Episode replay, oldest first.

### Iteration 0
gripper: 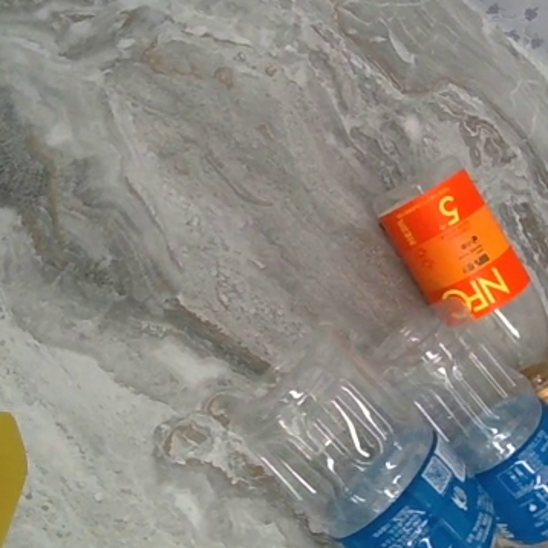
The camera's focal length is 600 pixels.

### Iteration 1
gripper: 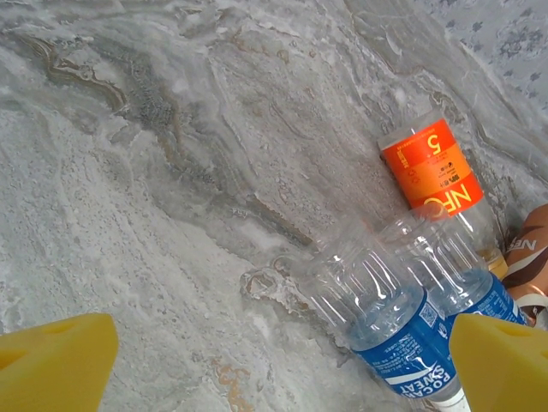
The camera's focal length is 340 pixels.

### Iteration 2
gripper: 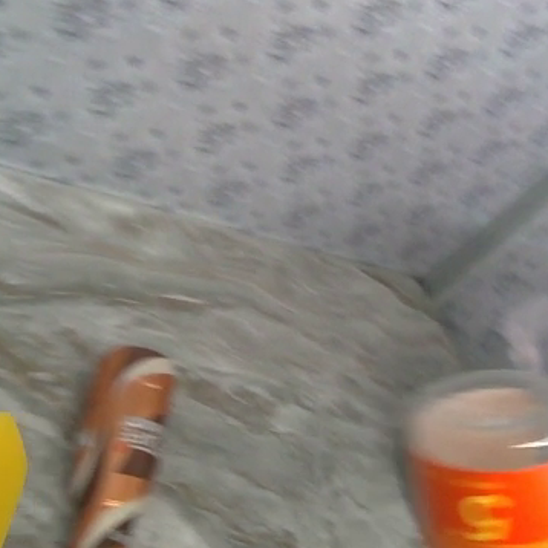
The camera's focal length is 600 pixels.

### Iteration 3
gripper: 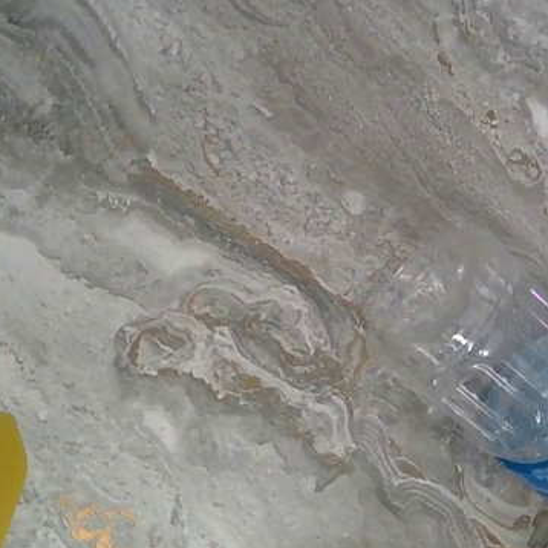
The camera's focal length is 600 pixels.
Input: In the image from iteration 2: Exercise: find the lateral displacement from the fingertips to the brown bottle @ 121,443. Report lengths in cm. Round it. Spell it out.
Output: thirteen centimetres left
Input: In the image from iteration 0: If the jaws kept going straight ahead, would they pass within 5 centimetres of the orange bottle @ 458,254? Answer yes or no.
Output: no
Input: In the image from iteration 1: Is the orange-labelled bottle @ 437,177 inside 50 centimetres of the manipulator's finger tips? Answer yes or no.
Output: yes
